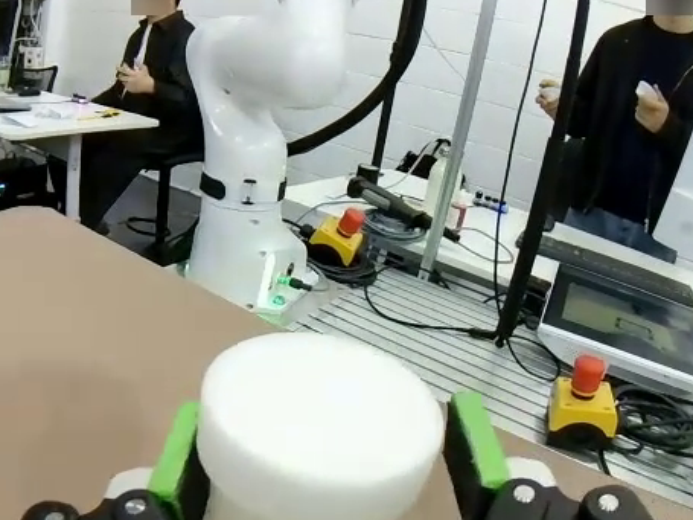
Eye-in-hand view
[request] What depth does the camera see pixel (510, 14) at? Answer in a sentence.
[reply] From the lens, pixel (510, 14) is about 2.335m away.
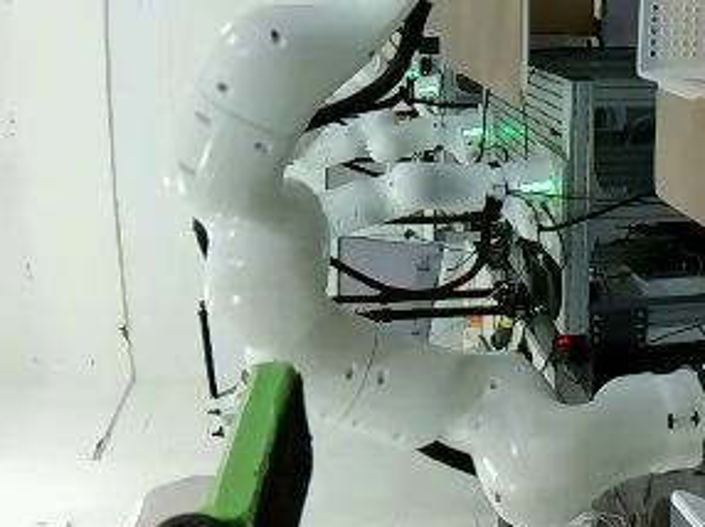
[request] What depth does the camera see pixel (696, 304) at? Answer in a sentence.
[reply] From the lens, pixel (696, 304) is about 2.109m away.
